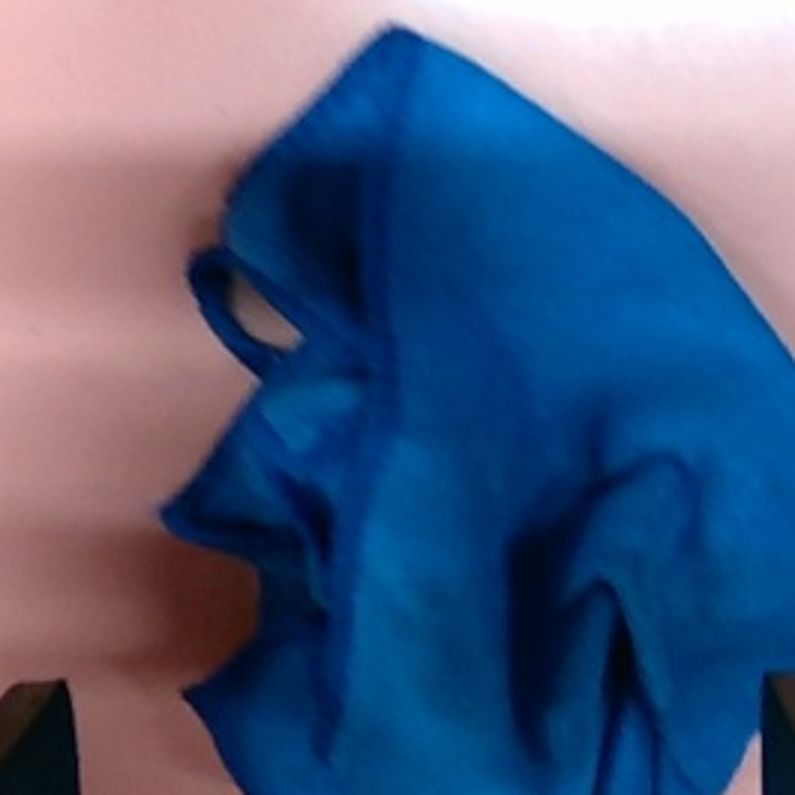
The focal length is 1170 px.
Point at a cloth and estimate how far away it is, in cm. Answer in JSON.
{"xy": [520, 493], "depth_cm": 20.7}
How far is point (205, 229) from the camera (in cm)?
23.2
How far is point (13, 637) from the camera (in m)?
0.250
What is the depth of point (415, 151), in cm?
21.1
